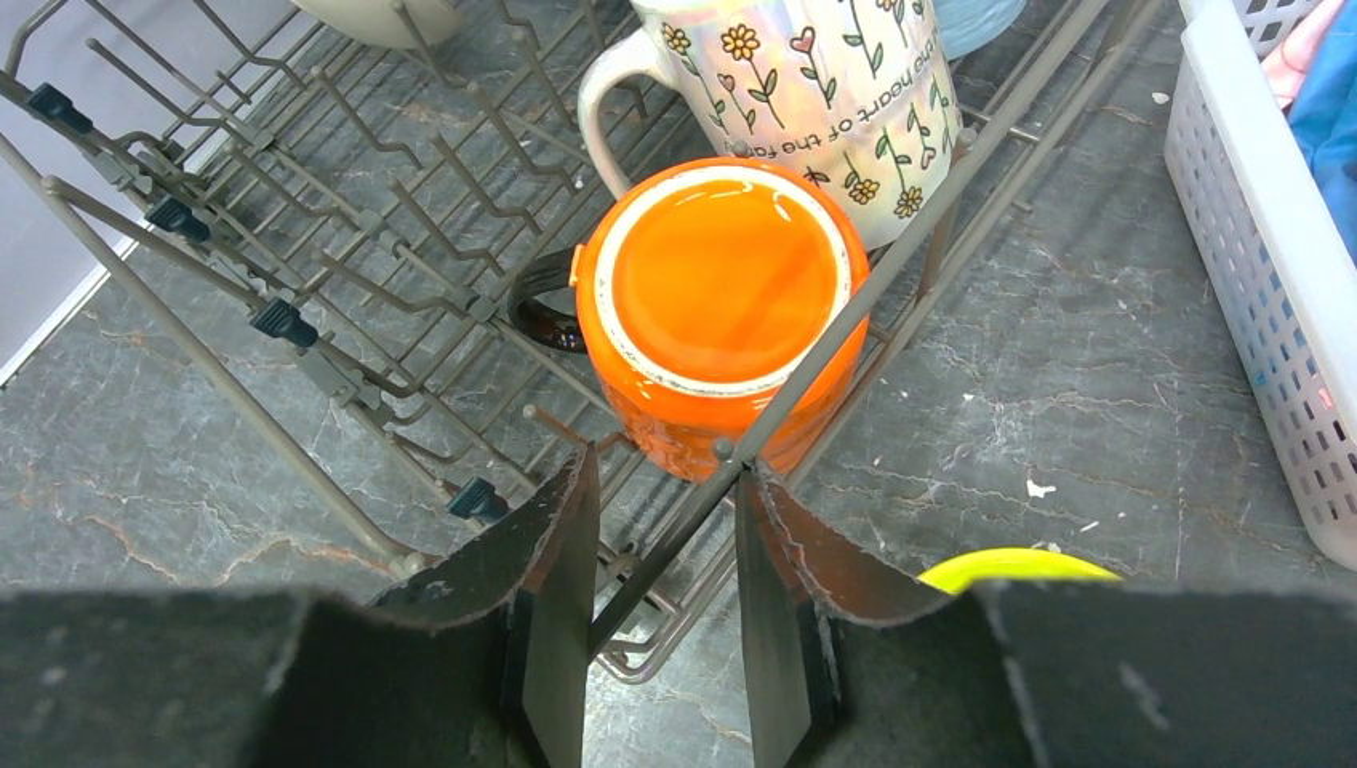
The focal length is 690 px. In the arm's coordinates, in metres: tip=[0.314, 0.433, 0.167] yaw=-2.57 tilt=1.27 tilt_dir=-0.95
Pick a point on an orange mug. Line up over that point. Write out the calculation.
Orange mug: pixel (719, 271)
Where the gripper would land: (737, 561)
Error right in the image ≈ 0.009 m (as if seen from straight overhead; perspective puts the point's pixel left of the landing spot)
Error up in the image ≈ 0.064 m
Image right, in the arm's axes = (cos(yaw), sin(yaw)) = (cos(-2.57), sin(-2.57)) = (-0.841, -0.541)
Image up, in the arm's axes = (-sin(yaw), cos(yaw)) = (0.541, -0.841)
Move = error right · image right + error up · image up = 0.009 · (-0.841, -0.541) + 0.064 · (0.541, -0.841) = (0.027, -0.059) m
New position = tip + move = (0.314, 0.433) + (0.027, -0.059) = (0.341, 0.374) m
Distance to move = √(0.027² + (-0.059)²) = 0.065 m
Lined up before the move (within 0.02 m)? 0.065 ≥ 0.02, so no
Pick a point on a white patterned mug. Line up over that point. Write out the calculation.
White patterned mug: pixel (812, 79)
Where the gripper would land: (737, 561)
Error right in the image ≈ 0.040 m
Error up in the image ≈ 0.124 m
Image right, in the arm's axes = (cos(yaw), sin(yaw)) = (cos(-2.57), sin(-2.57)) = (-0.841, -0.541)
Image up, in the arm's axes = (-sin(yaw), cos(yaw)) = (0.541, -0.841)
Move = error right · image right + error up · image up = 0.040 · (-0.841, -0.541) + 0.124 · (0.541, -0.841) = (0.033, -0.126) m
New position = tip + move = (0.314, 0.433) + (0.033, -0.126) = (0.347, 0.307) m
Distance to move = √(0.033² + (-0.126)²) = 0.130 m
Lined up before the move (within 0.02 m)? 0.130 ≥ 0.02, so no
